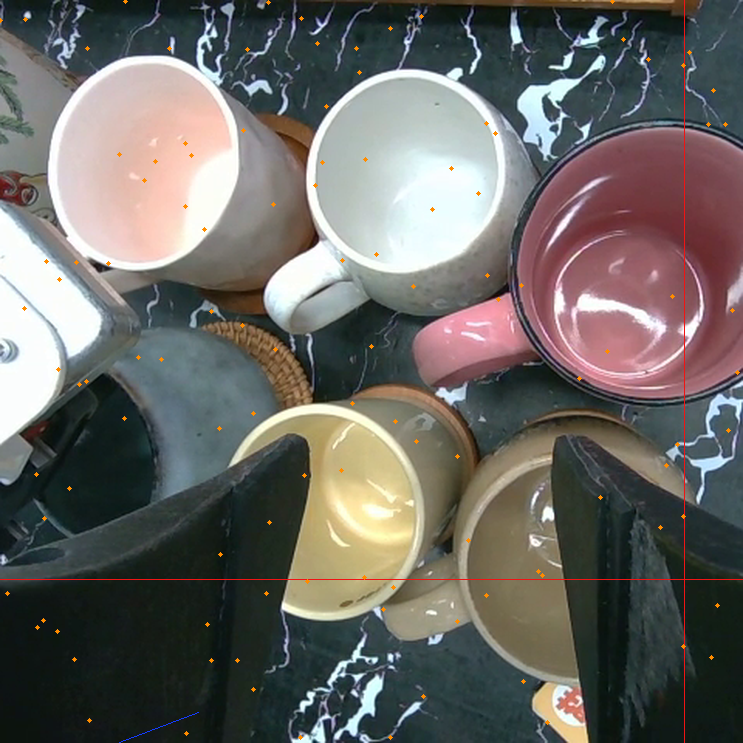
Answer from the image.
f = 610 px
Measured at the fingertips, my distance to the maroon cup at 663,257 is 187 mm.
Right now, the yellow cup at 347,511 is 183 mm from the gripper tips.
